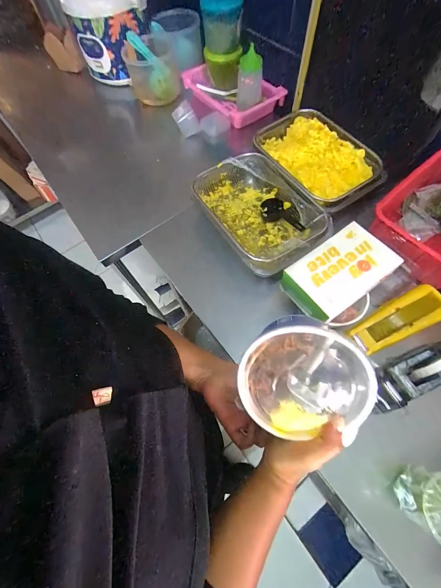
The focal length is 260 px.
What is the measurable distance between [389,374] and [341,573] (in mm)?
1124

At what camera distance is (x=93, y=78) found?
1032mm

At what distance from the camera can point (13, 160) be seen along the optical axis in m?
1.70

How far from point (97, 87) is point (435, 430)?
1.55m

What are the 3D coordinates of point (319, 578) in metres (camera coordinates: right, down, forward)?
(0.398, 1.138, 1.047)

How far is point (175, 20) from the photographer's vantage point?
1033 millimetres

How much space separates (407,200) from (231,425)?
0.64m

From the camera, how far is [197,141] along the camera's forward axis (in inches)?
33.55

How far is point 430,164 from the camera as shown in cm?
58.2

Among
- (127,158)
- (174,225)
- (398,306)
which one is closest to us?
(398,306)

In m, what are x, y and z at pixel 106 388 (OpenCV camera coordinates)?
(-0.089, 0.074, 0.205)

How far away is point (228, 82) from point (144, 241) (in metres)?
0.69

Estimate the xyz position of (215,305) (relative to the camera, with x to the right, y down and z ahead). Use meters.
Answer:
(-0.015, 0.033, 0.729)

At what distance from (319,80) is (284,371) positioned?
0.79m

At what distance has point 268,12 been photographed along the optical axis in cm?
79.0

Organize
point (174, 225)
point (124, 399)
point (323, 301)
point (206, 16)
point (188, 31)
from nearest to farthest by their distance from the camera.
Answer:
point (124, 399) → point (323, 301) → point (174, 225) → point (206, 16) → point (188, 31)

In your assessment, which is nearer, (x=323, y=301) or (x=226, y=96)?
(x=323, y=301)

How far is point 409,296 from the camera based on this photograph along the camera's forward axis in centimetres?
47.9

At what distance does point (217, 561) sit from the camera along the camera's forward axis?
26.3 centimetres

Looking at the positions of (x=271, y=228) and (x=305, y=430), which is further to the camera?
(x=271, y=228)

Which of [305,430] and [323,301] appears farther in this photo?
[323,301]

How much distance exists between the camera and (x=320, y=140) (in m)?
0.68

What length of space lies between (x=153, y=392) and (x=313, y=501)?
50.67 inches
